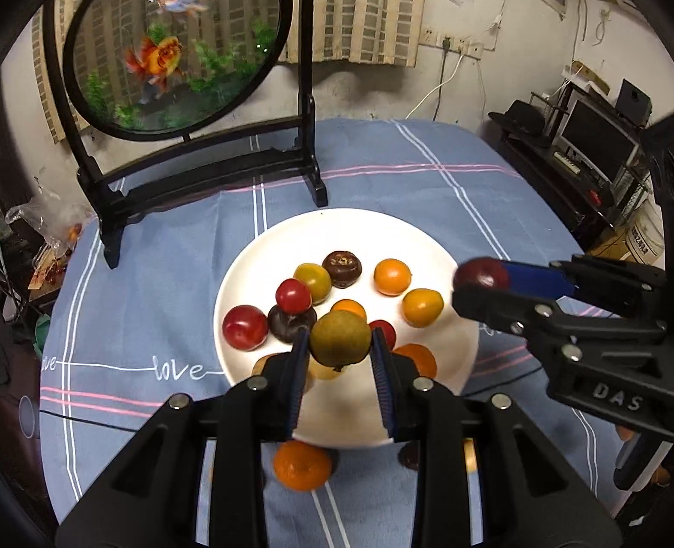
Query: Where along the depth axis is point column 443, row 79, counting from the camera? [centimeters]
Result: Roughly 82.5 centimeters.
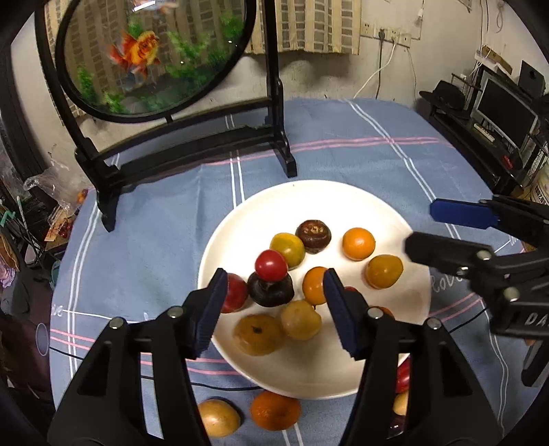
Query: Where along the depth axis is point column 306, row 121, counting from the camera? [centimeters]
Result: Roughly 41.4 centimeters.
